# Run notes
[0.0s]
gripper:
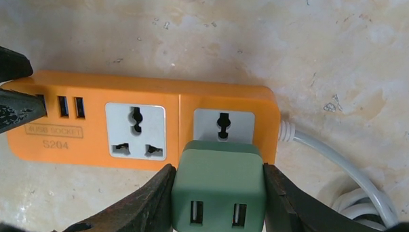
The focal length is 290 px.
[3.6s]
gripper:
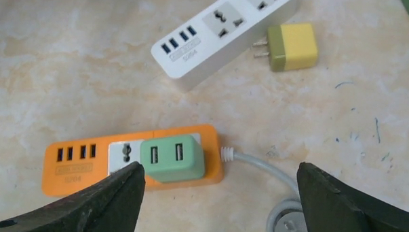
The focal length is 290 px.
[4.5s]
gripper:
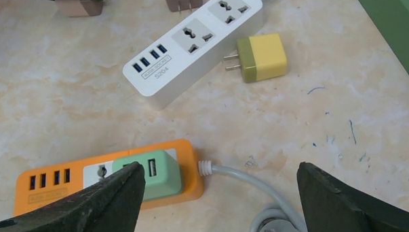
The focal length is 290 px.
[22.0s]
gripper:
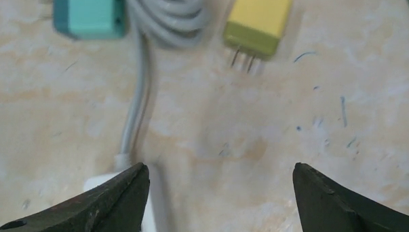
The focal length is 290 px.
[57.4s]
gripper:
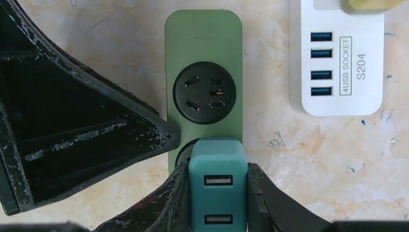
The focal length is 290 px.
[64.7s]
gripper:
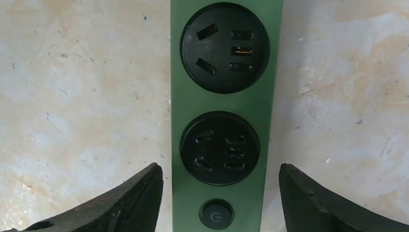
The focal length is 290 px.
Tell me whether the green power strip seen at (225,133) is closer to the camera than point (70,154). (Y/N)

Y

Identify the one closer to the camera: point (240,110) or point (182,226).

point (240,110)

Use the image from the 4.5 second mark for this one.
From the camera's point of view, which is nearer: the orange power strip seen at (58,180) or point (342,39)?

orange power strip seen at (58,180)

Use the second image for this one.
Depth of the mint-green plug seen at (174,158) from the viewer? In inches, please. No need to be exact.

8

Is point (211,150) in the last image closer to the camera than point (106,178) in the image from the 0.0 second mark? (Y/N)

Y

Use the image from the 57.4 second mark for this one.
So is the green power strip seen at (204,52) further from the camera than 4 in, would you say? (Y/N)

Y

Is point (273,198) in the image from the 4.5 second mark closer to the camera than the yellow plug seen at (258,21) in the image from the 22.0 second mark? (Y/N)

N

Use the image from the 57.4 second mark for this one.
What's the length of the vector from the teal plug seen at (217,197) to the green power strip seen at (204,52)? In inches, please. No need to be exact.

3

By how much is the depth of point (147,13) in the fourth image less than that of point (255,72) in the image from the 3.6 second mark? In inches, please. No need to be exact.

4

